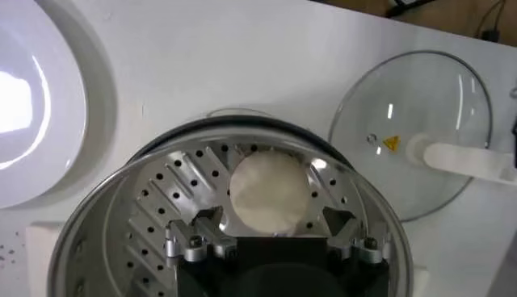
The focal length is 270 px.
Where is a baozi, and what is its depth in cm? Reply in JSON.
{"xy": [271, 190], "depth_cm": 22.8}
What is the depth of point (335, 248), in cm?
15.3
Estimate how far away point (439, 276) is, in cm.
52.8
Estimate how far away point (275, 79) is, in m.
0.390
